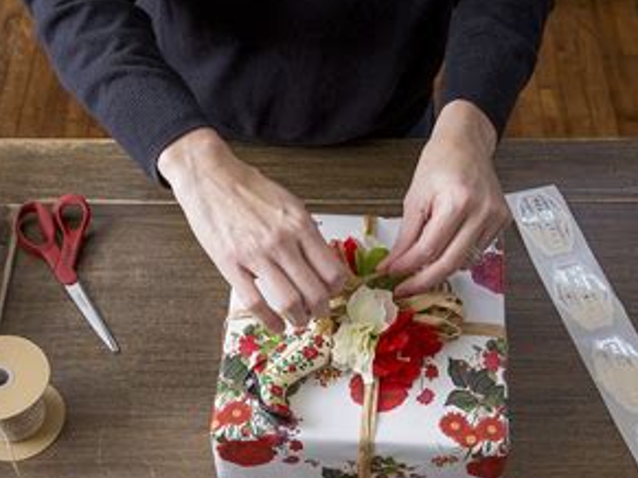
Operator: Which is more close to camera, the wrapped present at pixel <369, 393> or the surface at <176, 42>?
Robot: The wrapped present at pixel <369, 393>.
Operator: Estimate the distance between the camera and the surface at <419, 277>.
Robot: About 1.29 m.
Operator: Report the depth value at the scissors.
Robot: About 1.47 m.
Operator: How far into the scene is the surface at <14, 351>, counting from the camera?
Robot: About 1.31 m.
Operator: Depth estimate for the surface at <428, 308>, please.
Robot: About 1.29 m.
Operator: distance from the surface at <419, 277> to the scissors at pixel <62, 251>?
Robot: About 0.38 m.
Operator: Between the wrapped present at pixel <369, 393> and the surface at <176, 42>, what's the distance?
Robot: About 0.51 m.
